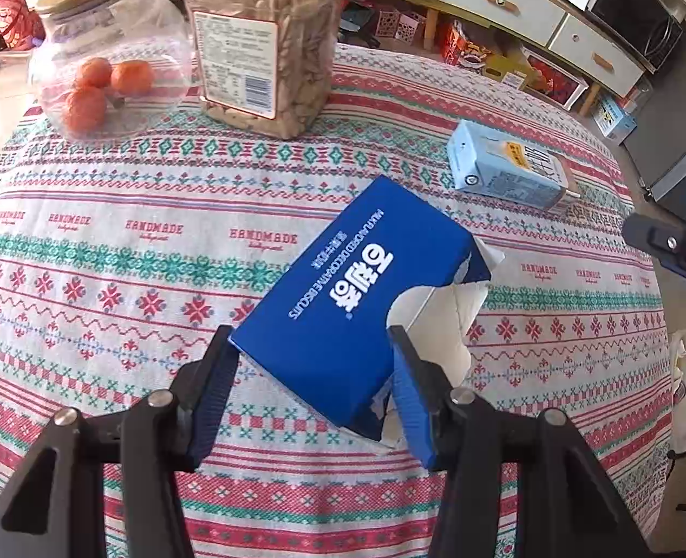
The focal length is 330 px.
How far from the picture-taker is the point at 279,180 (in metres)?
0.211

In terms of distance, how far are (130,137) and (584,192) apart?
0.445 meters

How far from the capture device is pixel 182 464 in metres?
0.062

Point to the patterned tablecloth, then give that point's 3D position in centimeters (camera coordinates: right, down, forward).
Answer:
[118,256], at (-13.7, -1.1, 17.1)

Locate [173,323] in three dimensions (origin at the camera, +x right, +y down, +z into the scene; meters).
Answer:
(-0.093, 0.026, 0.166)

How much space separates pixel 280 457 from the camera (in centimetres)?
15.3

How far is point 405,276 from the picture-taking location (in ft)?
0.374

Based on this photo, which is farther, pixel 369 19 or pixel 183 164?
pixel 369 19

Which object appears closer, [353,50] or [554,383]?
[554,383]

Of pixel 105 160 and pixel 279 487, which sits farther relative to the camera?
pixel 105 160

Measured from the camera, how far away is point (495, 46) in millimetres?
853

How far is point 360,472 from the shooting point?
0.157 meters

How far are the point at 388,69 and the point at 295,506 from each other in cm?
35.8

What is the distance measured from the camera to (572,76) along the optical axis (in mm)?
859

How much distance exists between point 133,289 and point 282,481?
136mm

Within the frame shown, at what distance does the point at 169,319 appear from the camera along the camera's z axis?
6.54 inches

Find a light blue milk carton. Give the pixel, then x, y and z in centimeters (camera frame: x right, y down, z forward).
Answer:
[508, 172], at (12.5, -7.5, 21.7)

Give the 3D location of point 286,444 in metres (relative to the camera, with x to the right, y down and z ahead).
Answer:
(-0.027, 0.086, 0.156)

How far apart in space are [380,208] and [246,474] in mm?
144

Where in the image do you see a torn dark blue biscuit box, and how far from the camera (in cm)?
(357,299), 11.0 cm
